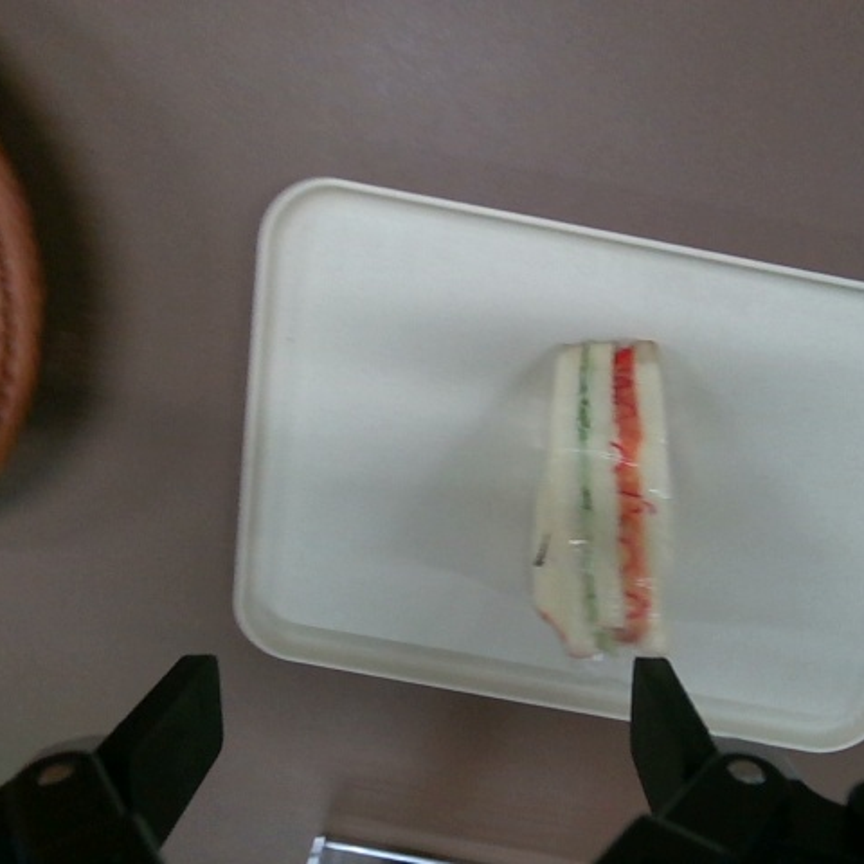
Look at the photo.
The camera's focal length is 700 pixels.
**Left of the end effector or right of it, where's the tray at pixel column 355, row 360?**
left

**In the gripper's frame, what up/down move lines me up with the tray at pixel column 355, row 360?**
up by 0.060 m

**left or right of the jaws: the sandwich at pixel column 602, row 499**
right

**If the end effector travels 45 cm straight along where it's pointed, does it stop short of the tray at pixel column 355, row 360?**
no

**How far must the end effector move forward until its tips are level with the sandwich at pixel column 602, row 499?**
about 0.140 m

